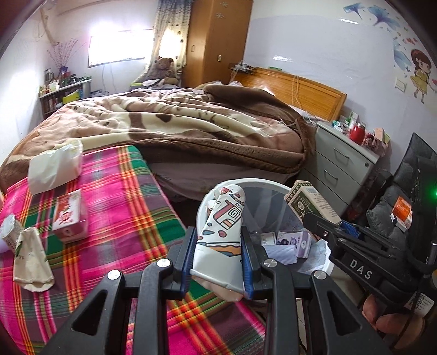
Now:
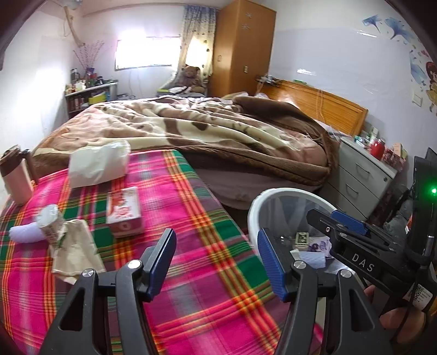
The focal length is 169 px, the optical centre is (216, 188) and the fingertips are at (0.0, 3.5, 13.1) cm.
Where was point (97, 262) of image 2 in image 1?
[47, 269]
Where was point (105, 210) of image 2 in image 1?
[53, 216]
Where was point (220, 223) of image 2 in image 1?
[164, 224]
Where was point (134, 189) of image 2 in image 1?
[78, 192]
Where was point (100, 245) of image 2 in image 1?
[51, 252]
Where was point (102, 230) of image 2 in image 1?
[53, 236]
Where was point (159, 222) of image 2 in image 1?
[103, 225]
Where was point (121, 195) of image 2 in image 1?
[68, 199]
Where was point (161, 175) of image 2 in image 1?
[111, 174]
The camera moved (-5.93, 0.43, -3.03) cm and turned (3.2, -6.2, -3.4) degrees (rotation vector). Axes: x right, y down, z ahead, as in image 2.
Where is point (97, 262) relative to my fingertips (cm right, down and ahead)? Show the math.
In image 1: (47, 269)
Lens distortion: too large to triangulate
Estimated depth ≈ 15.9 cm
Right of the camera ≈ -15.0 cm
Down from the camera ≈ 9.4 cm
Offset = (right, down, depth) − fingertips = (-15.0, 9.4, 15.9) − (0.0, 3.5, 13.1) = (-15.0, 5.9, 2.8) cm
Between the fingers? no
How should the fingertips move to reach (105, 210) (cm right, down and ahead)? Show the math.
In image 1: (53, 216)
Lens distortion: too large to triangulate
Estimated depth ≈ 24.7 cm
Right of the camera ≈ -19.4 cm
Down from the camera ≈ 3.9 cm
Offset = (right, down, depth) − fingertips = (-19.4, 3.9, 24.7) − (0.0, 3.5, 13.1) = (-19.4, 0.4, 11.6) cm
Between the fingers? no
